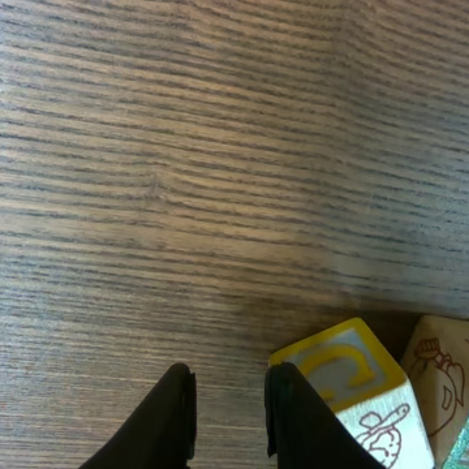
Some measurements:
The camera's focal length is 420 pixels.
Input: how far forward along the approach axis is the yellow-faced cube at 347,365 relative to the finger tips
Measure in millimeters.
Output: Approximately 12 mm
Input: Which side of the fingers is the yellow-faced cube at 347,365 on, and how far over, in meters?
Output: Right by 0.029 m
